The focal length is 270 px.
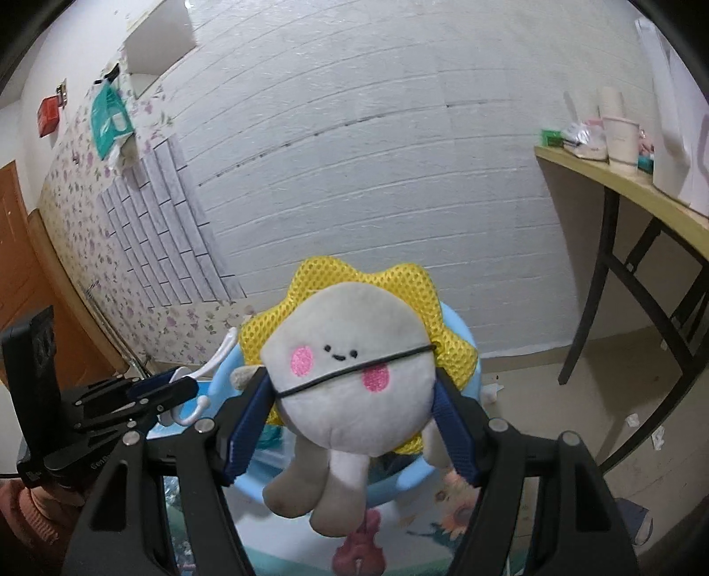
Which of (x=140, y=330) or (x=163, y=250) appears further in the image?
(x=140, y=330)

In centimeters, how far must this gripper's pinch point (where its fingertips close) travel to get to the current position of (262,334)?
4.9

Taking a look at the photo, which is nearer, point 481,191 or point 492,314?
point 481,191

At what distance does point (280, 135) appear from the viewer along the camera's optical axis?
21.27 inches

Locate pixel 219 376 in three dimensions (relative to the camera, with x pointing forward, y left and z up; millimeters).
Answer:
(251, 138, -82)

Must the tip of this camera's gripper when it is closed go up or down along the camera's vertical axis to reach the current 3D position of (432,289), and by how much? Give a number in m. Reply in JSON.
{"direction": "up", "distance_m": 0.041}

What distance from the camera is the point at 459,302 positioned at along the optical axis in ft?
2.381

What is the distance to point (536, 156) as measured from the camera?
17.77 inches

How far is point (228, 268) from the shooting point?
31.70 inches

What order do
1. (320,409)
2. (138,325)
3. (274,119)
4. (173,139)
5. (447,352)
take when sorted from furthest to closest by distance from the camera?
1. (138,325)
2. (173,139)
3. (274,119)
4. (447,352)
5. (320,409)

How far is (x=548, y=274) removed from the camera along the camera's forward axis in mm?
611

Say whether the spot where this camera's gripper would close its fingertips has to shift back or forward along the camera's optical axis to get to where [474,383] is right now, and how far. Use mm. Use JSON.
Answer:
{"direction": "forward", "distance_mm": 44}

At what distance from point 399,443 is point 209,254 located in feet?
2.815

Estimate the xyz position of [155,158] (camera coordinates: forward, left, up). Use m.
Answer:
(0.601, 0.616, 0.437)

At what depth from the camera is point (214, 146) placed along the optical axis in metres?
0.569

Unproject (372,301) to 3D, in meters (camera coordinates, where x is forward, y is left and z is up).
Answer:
(0.113, -0.008, -0.001)

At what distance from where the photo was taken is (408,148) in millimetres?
517

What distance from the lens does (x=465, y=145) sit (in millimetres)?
485

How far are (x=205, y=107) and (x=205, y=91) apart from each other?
0.049 m

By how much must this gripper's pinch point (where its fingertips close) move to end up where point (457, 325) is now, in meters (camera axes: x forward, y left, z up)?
(0.096, -0.091, 0.012)

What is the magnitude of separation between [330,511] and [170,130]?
0.896 metres

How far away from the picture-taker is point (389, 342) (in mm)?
103

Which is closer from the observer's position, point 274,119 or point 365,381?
point 365,381

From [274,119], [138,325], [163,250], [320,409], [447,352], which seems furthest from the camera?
[138,325]

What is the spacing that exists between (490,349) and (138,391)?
0.908 metres

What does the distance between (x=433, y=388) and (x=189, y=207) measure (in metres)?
0.854

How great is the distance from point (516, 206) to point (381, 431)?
64.1 cm
